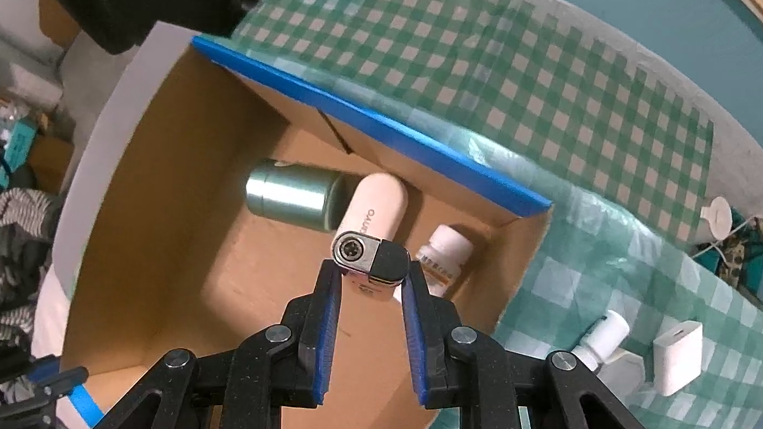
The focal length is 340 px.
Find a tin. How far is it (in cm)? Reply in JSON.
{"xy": [295, 197], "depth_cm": 21.7}
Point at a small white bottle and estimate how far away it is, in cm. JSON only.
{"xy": [604, 338], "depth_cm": 17.8}
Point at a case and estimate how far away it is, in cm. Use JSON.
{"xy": [374, 206], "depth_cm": 22.1}
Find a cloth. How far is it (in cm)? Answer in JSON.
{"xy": [493, 54], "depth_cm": 59.5}
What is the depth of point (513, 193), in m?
0.129
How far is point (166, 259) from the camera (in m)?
0.247
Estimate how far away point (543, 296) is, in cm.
21.4
